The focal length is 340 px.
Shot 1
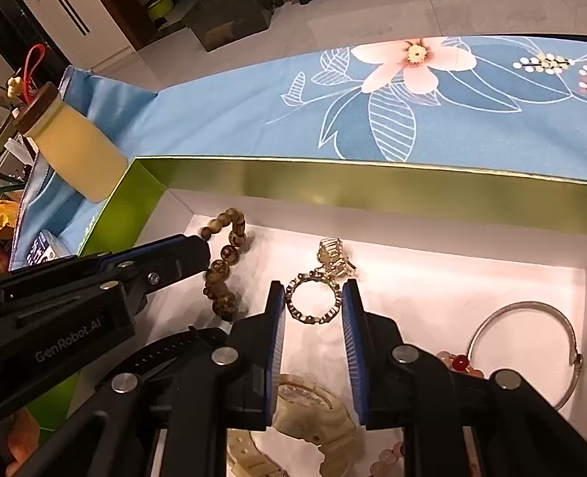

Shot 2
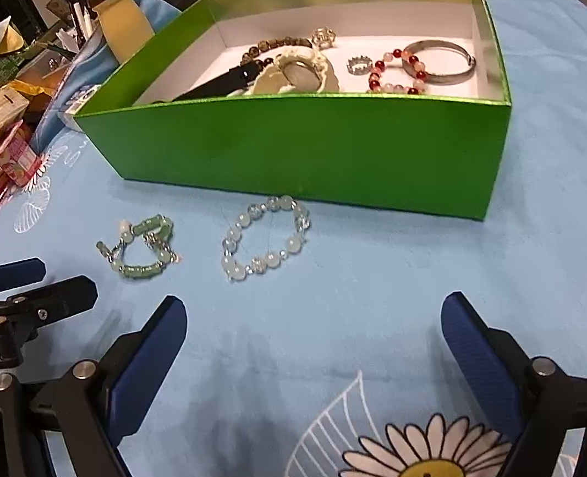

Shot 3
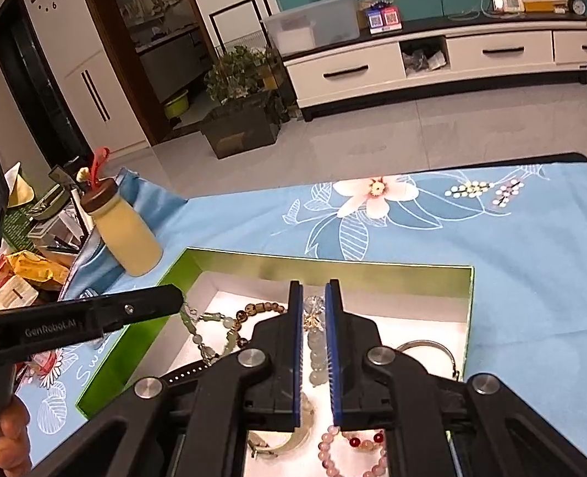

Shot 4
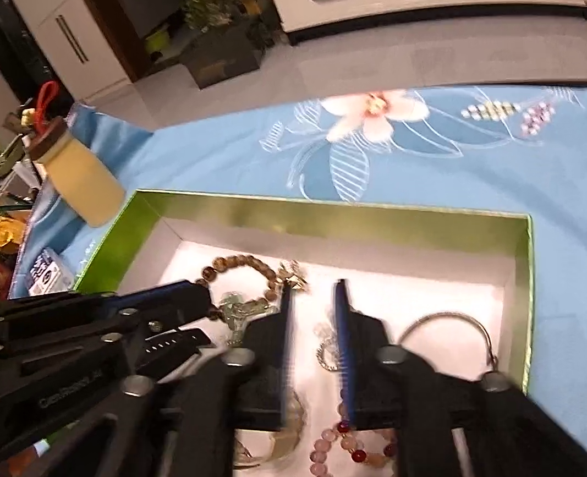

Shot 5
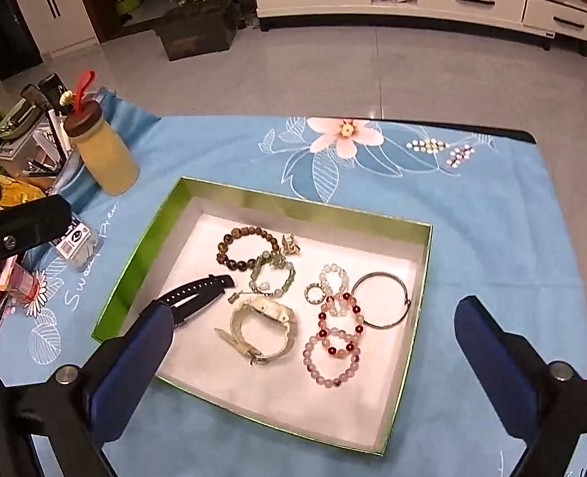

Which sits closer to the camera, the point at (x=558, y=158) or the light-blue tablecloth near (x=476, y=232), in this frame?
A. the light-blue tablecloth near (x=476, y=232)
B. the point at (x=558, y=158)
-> A.
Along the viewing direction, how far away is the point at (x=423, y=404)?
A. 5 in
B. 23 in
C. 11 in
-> C.
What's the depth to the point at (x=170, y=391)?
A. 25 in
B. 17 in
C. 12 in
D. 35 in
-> C.
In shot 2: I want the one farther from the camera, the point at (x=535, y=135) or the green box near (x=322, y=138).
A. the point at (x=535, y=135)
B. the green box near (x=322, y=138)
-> A.
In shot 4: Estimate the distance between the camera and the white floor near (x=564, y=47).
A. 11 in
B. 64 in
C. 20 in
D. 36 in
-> D.
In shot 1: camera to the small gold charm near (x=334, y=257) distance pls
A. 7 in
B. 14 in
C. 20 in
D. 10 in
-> A.
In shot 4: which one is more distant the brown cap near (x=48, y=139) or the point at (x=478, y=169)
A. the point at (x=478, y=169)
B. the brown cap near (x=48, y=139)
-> B.
